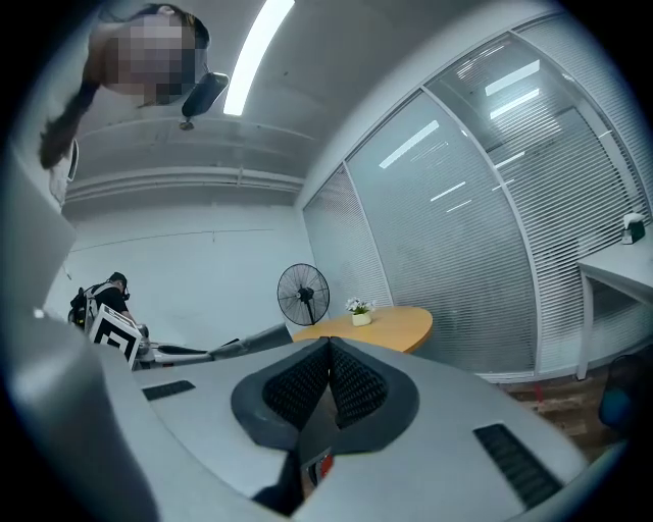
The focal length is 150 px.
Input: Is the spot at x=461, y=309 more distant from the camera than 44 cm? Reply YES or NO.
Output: YES
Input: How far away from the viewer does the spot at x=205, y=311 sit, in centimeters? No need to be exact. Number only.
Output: 149
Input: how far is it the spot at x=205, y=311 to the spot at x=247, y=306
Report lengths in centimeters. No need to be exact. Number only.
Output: 52
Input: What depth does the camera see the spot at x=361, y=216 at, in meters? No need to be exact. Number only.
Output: 1.46
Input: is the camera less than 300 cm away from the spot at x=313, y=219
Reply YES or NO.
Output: YES
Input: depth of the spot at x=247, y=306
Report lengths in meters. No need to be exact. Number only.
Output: 1.77
